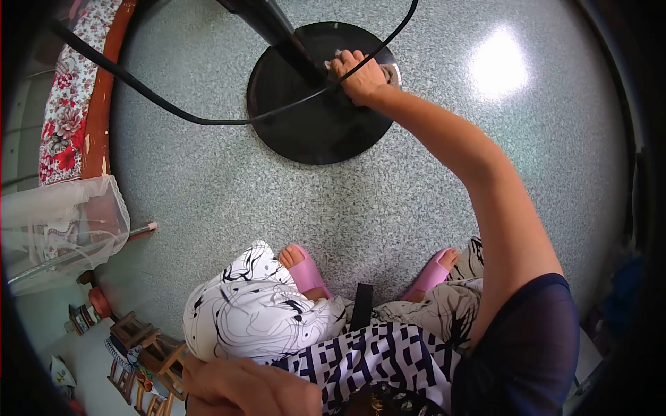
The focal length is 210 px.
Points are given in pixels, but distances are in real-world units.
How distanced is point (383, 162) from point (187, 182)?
0.590 meters

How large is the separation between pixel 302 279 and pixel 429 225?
32.8 cm

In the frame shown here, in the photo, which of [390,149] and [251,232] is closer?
[390,149]

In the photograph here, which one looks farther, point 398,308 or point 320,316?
point 398,308

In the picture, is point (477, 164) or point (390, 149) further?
point (390, 149)

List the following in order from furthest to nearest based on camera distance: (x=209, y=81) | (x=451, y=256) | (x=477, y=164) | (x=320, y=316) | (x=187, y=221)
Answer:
(x=187, y=221)
(x=209, y=81)
(x=451, y=256)
(x=320, y=316)
(x=477, y=164)

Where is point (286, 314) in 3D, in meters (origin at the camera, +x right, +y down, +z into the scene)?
(-0.045, 0.136, 0.228)

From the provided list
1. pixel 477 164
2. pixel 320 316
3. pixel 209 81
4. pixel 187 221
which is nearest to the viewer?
pixel 477 164

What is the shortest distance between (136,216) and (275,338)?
98.0cm

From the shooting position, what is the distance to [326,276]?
53.6cm

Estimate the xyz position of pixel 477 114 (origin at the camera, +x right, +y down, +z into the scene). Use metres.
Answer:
(0.369, -0.211, 0.387)

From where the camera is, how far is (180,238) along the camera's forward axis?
0.645m

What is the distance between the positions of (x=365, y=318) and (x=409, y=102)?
35.1cm

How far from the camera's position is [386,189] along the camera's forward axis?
18.30 inches

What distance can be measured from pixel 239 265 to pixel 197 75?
2.107 feet

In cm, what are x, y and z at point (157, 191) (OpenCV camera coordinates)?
(-64.7, -3.9, 64.7)

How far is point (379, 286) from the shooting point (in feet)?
1.686

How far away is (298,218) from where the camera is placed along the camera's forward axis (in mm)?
524

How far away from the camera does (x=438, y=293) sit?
0.718ft

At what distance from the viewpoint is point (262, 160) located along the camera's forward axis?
20.37 inches

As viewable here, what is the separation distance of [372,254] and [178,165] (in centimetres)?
66.3

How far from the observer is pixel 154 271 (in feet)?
2.502

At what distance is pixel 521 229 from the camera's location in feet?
0.394
